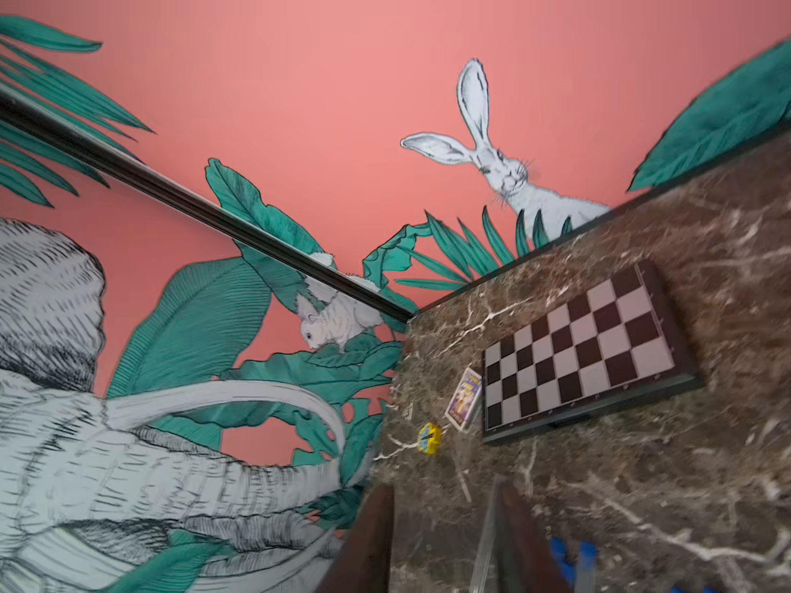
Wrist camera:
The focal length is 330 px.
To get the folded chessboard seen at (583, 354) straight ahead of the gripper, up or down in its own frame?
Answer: down
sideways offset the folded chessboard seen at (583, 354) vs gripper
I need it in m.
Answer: 0.169 m right
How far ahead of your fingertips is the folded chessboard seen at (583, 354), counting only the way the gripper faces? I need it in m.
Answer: approx. 0.273 m
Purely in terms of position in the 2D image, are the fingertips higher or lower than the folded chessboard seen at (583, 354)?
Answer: lower
